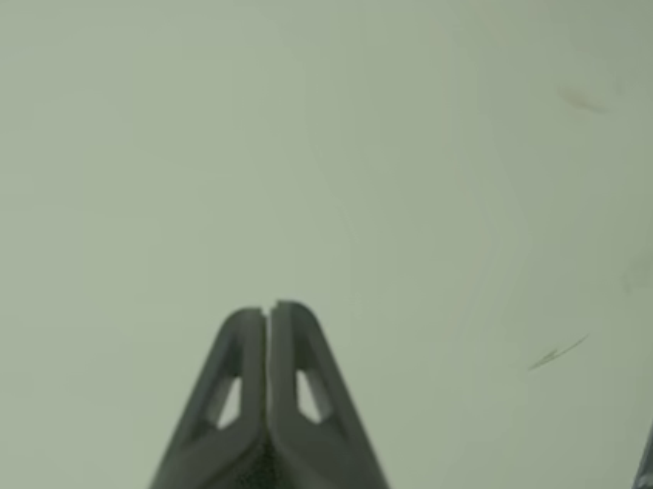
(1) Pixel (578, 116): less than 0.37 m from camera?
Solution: no
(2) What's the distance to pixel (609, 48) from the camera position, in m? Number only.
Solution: 0.580
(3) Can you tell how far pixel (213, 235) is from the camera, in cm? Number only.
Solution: 58.4
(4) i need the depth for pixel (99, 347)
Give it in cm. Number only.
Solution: 60.6
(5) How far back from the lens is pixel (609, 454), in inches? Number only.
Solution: 32.9
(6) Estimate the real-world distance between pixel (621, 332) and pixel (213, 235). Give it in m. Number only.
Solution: 0.402
